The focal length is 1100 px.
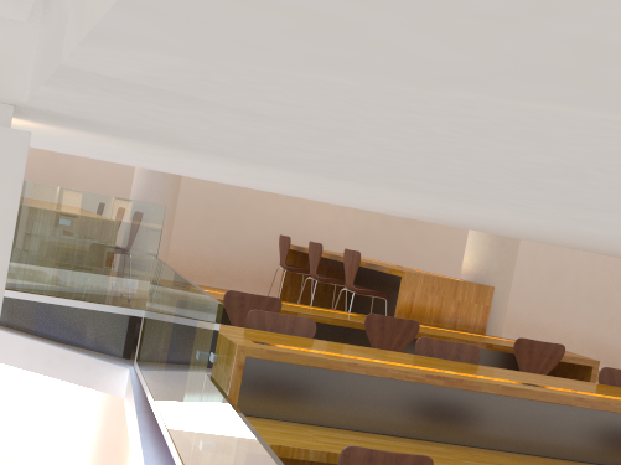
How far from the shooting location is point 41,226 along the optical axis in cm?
756

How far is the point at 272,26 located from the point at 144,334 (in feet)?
24.0

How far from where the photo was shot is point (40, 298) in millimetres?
7585

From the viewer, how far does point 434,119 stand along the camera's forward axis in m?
0.70

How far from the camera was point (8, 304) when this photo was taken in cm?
774

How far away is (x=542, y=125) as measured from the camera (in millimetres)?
639

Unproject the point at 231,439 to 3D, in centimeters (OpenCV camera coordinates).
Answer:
(-29, 76, 400)

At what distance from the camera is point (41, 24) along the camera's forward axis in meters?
1.14

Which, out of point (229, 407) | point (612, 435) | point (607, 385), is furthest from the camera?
point (607, 385)

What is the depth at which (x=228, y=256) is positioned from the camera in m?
11.8

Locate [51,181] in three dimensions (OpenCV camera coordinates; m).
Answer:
(-2.67, -0.53, 11.20)

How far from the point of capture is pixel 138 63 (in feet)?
2.20

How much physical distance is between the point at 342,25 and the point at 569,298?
10902 mm

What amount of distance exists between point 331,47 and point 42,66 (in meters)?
0.54

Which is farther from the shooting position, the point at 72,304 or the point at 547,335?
the point at 547,335

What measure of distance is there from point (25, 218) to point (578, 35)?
7.42 metres

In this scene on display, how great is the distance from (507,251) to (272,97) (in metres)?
8.64

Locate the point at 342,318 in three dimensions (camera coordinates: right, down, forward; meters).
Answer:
(0.22, 0.59, 7.63)

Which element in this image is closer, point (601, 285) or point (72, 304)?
point (72, 304)

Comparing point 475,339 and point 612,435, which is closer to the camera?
point 612,435

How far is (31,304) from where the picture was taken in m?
7.81

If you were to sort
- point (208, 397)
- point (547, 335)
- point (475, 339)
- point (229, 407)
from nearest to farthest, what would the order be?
point (229, 407) < point (208, 397) < point (475, 339) < point (547, 335)

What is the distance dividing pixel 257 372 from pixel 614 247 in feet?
8.81
